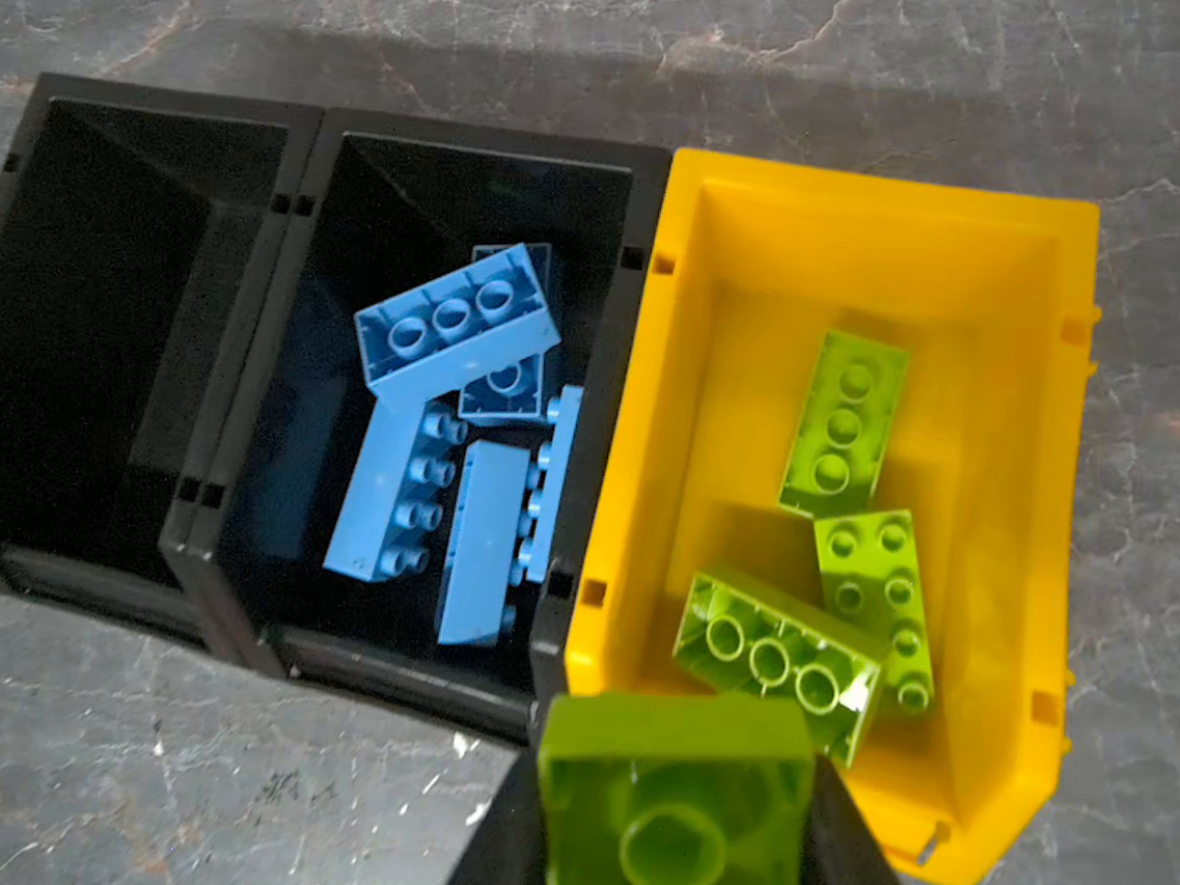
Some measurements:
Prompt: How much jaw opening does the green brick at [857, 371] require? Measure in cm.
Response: About 3 cm.

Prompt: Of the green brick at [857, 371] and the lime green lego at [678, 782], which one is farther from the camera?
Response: I'd go with the green brick.

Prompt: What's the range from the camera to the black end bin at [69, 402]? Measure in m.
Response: 0.28 m, roughly.

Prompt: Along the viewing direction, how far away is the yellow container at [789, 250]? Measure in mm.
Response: Close to 232 mm.

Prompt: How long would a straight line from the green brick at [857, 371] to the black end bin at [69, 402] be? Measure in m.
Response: 0.31 m or so.

